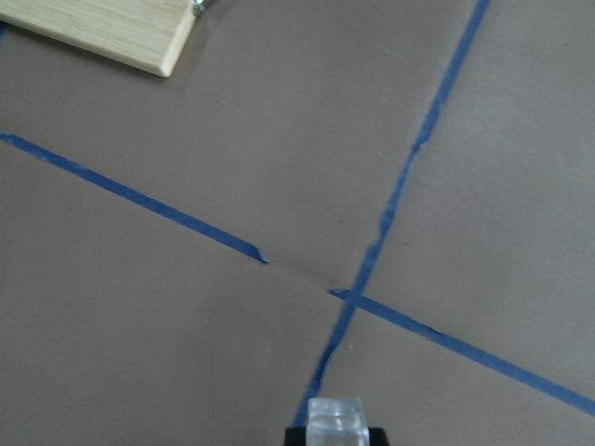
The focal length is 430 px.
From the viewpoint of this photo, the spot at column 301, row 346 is 340 millimetres away.
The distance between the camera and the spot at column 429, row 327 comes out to 333 millimetres.
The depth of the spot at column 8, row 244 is 374 millimetres.
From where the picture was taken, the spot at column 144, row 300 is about 357 millimetres away.
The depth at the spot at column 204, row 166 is 368 millimetres.
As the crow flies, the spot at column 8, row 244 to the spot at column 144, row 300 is 134 millimetres.
